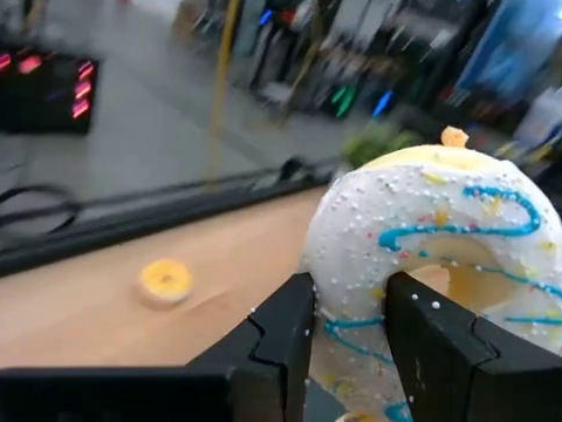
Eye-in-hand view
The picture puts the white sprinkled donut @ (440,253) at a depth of 10cm.
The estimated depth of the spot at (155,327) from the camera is 35cm.
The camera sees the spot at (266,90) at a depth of 464cm.
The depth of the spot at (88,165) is 223cm.
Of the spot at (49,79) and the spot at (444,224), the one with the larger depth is the spot at (49,79).
